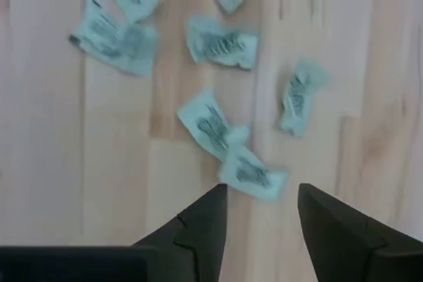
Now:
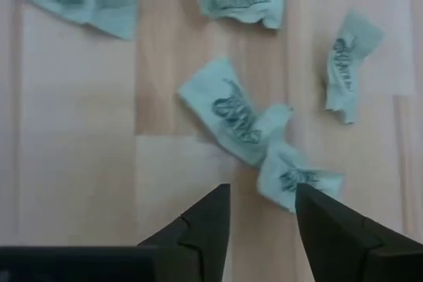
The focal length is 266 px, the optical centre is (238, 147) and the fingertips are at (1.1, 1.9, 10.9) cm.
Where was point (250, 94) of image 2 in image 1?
[226, 114]
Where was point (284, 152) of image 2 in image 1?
[245, 155]
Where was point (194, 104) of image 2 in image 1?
[186, 123]
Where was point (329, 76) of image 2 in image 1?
[284, 104]
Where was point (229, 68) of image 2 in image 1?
[211, 99]
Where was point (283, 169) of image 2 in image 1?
[242, 167]
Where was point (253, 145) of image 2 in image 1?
[223, 150]
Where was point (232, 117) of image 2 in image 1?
[210, 132]
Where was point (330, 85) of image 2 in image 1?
[285, 110]
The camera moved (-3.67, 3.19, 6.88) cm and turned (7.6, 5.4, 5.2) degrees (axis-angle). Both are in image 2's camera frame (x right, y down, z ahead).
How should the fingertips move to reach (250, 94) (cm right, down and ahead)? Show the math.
In image 1: (226, 114)
Lens distortion: small
Corrected for the turn = (226, 114) rotated by (-7.6, -5.4, -5.2) degrees = (200, 152)
Disparity in y = 152 − 94 = 58 px
Pixels from centre = 152 − 147 = 5 px
Depth = (focal length × move down − pixels from centre × move ahead) / disparity = (266 × 3.19 − 5 × 6.88) / 58 = (848.54 − 34.4) / 58 = 814.14 / 58 = 14.0 cm
Right of the camera = (x − centre x) × depth / focal length = (250 − 238) × 14.0 / 266 = 0.6 cm
Down from the camera = (y − centre y) × depth / focal length = (94 − 147) × 14.0 / 266 = -2.8 cm
Offset = (right, down, depth) − fingertips = (0.6, -2.8, 14.0) − (1.1, 1.9, 10.9) = (-0.5, -4.7, 3.1) cm
If I closed now, would that point be between the fingertips? no
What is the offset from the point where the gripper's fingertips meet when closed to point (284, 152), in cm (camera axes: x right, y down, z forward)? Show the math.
In image 1: (245, 155)
Lens distortion: small
Corrected for the turn = (245, 155) rotated by (-7.6, -5.4, -5.2) degrees = (222, 191)
Disparity in x = 222 − 284 = -62 px
Pixels from centre = 222 − 238 = -16 px
Depth = (focal length × move right − pixels from centre × move ahead) / disparity = (266 × (-3.67) − (-16) × 6.88) / (-62) = (-976.22 − (-110.08)) / (-62) = -866.14 / (-62) = 14.0 cm
Right of the camera = (x − centre x) × depth / focal length = (284 − 238) × 14.0 / 266 = 2.4 cm
Down from the camera = (y − centre y) × depth / focal length = (152 − 147) × 14.0 / 266 = 0.3 cm
Offset = (right, down, depth) − fingertips = (2.4, 0.3, 14.0) − (1.1, 1.9, 10.9) = (1.3, -1.6, 3.1) cm
If I closed now, would that point be between the fingertips? no
